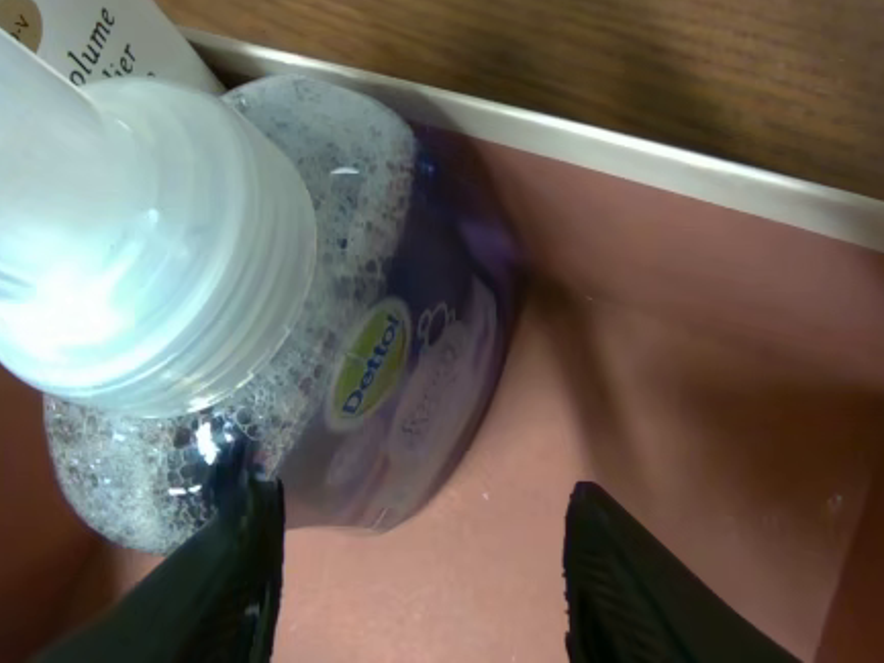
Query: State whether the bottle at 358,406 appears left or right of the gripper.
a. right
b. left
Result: b
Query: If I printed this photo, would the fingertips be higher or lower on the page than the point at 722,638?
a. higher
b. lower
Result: a
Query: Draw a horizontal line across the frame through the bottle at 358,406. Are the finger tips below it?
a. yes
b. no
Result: a
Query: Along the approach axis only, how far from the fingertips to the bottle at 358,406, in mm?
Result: 20 millimeters.
